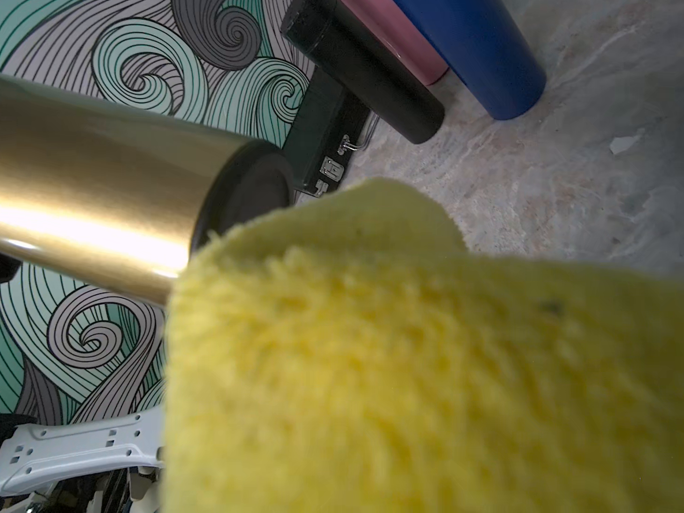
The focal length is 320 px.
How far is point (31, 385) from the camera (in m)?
0.563
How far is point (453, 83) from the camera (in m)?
0.445
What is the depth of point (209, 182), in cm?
9.0
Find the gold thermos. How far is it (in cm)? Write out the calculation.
Position in the image: (43, 194)
Edges: (58, 271), (101, 101)
Span in pixels = √((101 - 58)² + (271 - 101)²) = 175 px
Physical span ≈ 5.7 cm
Depth = focal length · physical span / span in pixels = 320 · 5.7 / 175 = 10.4 cm
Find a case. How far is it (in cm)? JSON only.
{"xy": [324, 131], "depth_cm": 56.6}
